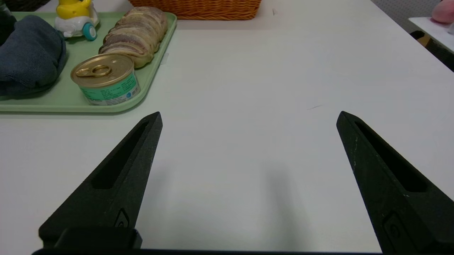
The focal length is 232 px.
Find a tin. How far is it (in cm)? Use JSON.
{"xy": [105, 80], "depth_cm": 23.8}
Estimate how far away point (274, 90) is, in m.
0.287
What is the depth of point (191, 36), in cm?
38.9
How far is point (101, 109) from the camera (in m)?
0.250
